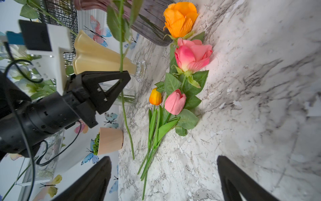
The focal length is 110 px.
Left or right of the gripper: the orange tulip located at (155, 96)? Left
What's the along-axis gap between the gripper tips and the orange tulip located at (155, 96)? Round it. 8 inches
